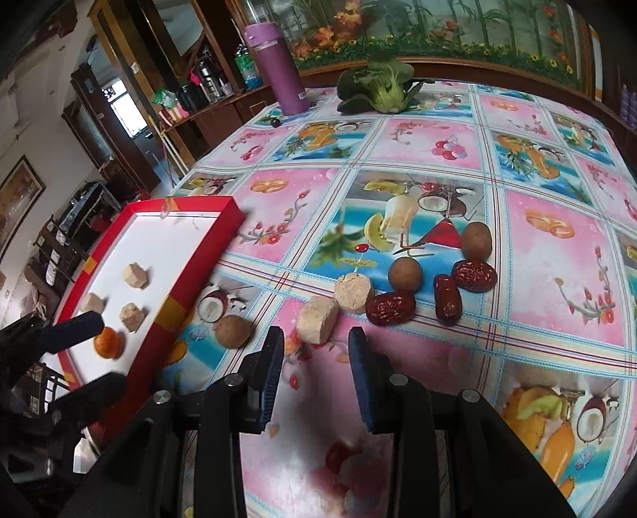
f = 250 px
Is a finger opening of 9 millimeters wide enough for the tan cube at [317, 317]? No
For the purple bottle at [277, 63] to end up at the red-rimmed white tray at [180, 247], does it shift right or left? Left
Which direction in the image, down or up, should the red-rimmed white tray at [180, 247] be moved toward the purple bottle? Up
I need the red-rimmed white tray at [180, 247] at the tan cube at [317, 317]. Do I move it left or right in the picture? Right
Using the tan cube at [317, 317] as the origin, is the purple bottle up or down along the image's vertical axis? Up
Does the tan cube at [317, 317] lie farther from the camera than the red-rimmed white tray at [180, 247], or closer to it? Closer
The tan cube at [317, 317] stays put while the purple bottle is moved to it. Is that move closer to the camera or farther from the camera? Closer
